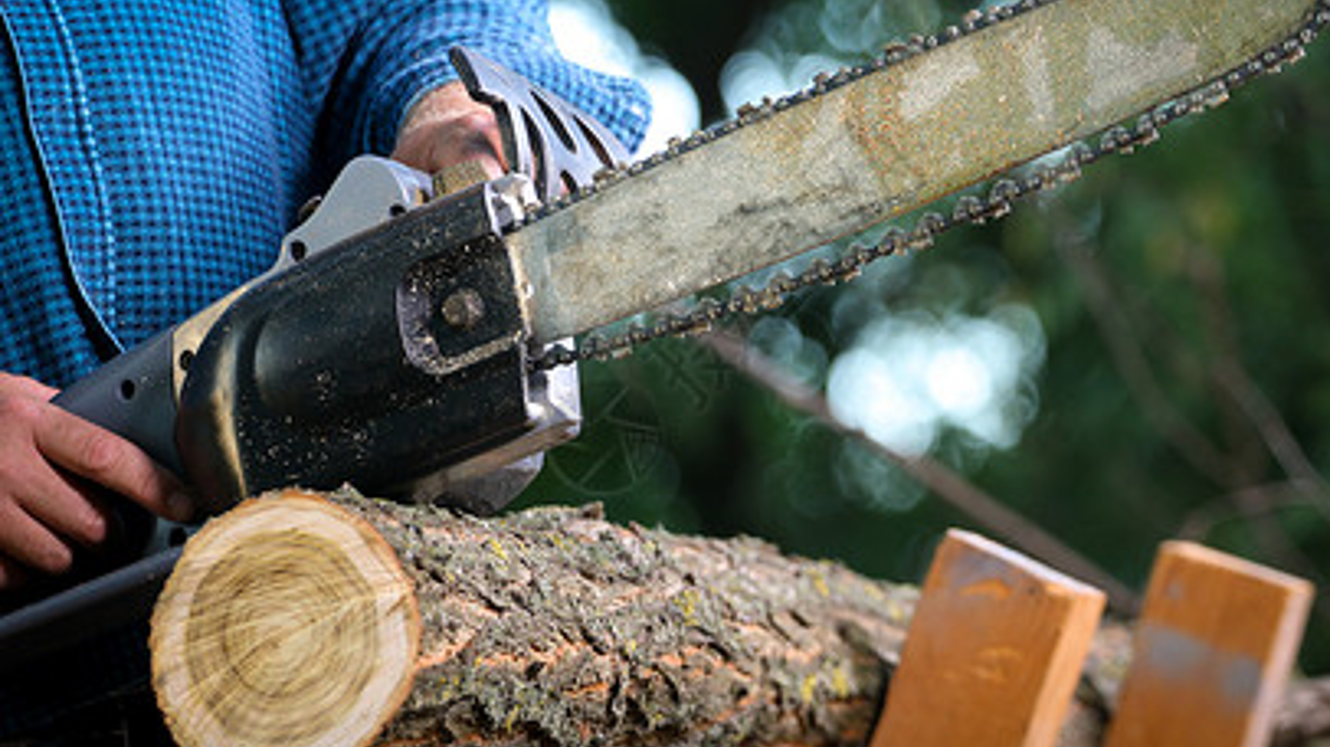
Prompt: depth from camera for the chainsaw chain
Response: Approx. 1035 millimetres.

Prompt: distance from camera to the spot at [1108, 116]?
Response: Approx. 1040 millimetres.

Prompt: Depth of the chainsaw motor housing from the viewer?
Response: Approx. 1018 millimetres.

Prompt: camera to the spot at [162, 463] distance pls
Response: Approx. 1077 millimetres.

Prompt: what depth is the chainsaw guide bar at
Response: Approx. 1043 millimetres.

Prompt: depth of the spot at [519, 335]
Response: Approx. 1019 millimetres.

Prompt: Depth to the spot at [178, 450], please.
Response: Approx. 1069 millimetres.

